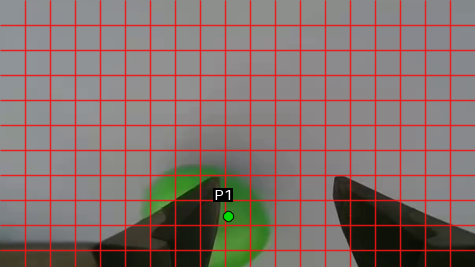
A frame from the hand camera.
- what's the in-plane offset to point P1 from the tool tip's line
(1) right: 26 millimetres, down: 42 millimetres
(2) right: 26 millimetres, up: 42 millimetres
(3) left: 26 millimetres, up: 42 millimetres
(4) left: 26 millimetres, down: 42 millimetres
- 4
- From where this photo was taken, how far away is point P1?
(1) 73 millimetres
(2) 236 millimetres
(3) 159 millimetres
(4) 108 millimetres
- 3
